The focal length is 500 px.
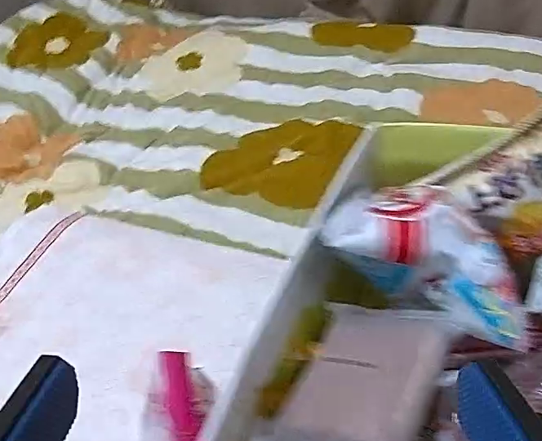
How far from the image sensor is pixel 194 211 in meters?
0.782

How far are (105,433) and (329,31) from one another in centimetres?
111.4

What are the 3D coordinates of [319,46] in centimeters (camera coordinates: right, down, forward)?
(11.8, -42.0, 116.3)

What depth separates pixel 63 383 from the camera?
4.02 inches

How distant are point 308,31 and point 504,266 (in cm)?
111.4

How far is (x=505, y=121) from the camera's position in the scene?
85.8cm

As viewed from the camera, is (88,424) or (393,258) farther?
(88,424)

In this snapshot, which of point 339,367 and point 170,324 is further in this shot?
point 170,324

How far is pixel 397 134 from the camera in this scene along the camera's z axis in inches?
14.01

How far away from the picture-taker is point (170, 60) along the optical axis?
1218 millimetres

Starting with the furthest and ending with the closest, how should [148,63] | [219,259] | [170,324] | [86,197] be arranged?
1. [148,63]
2. [86,197]
3. [219,259]
4. [170,324]

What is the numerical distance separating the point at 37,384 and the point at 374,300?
0.716 ft

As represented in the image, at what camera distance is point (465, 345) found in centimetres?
24.2

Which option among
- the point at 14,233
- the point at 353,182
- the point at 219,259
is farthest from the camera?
the point at 14,233

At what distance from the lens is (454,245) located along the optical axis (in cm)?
24.2

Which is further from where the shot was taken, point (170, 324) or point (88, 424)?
point (170, 324)

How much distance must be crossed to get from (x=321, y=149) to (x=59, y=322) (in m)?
0.573

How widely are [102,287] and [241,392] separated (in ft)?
0.908

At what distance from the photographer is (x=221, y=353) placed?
386 millimetres

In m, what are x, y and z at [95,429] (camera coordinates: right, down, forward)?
(-0.134, 0.160, 0.344)

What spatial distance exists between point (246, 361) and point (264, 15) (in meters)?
1.514

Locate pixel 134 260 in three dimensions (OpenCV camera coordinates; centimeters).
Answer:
(-13.4, 3.9, 47.9)

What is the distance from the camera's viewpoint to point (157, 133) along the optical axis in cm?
99.9
